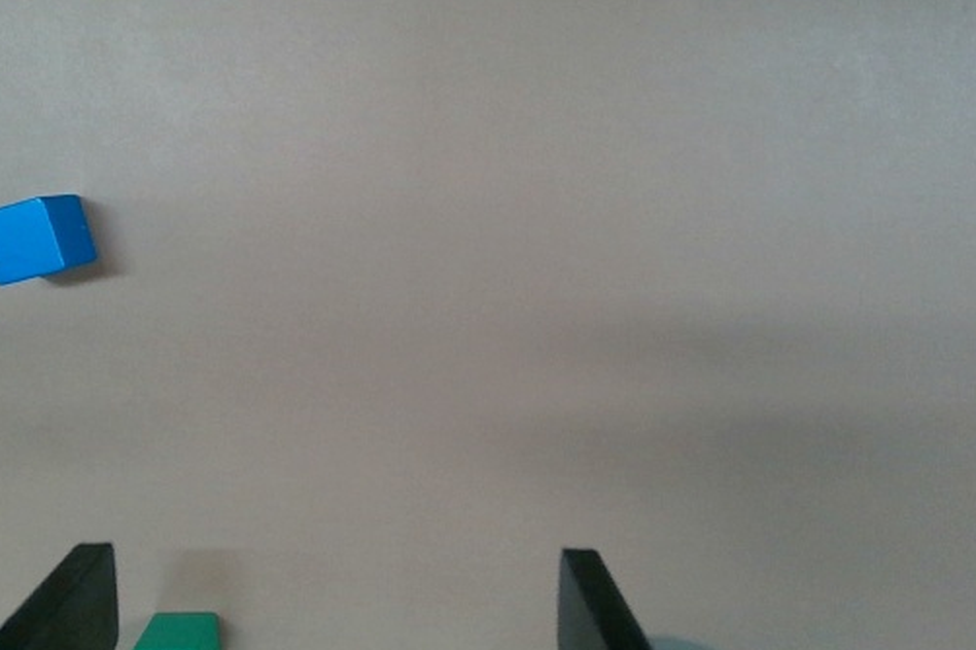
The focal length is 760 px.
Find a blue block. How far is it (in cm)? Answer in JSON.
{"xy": [37, 236], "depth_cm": 49.3}
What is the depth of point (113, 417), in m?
0.56
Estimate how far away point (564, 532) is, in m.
0.56
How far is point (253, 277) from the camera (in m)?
0.54
